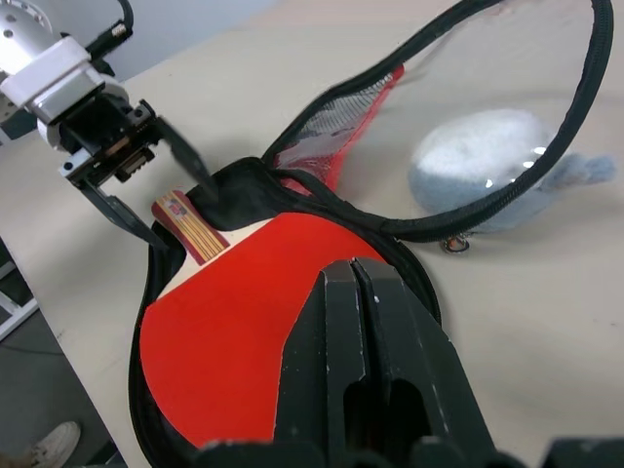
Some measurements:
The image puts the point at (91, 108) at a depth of 0.23 m.
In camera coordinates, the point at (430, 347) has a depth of 0.06 m.
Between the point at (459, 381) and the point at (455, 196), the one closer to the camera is the point at (459, 381).
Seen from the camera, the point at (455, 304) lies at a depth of 0.20 m.
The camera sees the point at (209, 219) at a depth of 0.28 m.
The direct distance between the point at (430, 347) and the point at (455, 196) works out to 0.15 m.
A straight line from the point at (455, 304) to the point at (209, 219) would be 0.17 m long.
